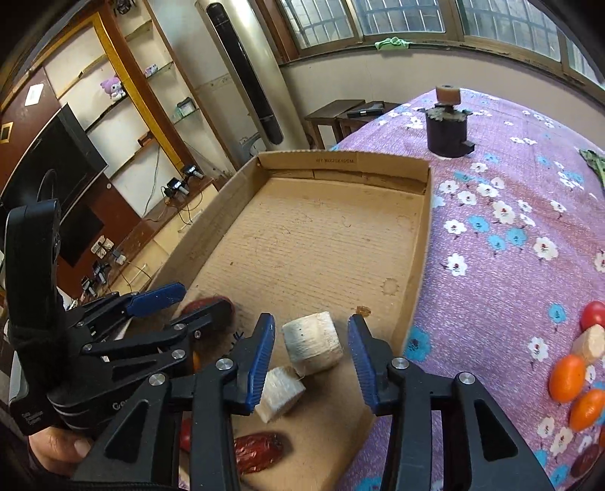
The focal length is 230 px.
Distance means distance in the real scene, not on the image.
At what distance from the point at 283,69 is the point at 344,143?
6.076ft

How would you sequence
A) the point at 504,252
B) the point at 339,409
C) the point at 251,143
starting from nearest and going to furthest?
the point at 339,409, the point at 504,252, the point at 251,143

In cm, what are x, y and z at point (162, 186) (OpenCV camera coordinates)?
(-123.2, -62.7, 161.0)

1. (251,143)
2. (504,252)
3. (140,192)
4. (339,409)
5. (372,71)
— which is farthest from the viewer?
(251,143)

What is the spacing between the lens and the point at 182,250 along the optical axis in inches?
8.21

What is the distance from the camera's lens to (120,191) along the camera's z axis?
1.349 m

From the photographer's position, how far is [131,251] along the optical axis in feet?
4.377

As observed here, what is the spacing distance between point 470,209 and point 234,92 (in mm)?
2104

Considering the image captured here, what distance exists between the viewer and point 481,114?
28.9 cm

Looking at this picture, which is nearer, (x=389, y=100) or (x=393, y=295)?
(x=393, y=295)

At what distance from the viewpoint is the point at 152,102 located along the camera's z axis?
1.111m

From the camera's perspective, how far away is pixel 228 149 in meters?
1.804

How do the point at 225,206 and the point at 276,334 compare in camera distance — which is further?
the point at 225,206

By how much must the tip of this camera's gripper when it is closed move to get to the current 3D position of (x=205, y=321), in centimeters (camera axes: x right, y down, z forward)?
(-6.5, 0.2, 0.2)

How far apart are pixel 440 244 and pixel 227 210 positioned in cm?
21.9

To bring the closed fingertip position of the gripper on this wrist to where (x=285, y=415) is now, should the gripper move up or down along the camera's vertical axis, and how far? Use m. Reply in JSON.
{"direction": "down", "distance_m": 0.065}

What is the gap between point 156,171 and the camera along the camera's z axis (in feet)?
4.959

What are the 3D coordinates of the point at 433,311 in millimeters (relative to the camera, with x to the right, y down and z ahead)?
(88, 36, 146)

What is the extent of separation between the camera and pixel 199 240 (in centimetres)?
22.4

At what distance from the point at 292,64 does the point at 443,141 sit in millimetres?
1827

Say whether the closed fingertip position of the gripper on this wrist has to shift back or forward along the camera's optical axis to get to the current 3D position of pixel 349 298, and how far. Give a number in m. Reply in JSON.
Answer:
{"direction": "forward", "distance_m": 0.037}

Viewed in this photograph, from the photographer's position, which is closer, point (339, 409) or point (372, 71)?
point (339, 409)

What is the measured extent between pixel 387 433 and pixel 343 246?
14.7 cm

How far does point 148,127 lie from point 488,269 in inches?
80.88

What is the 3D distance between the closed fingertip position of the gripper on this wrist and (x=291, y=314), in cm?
4.3

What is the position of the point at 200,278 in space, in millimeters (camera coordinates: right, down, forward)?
(-110, 18, 219)

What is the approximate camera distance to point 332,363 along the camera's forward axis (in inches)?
5.00
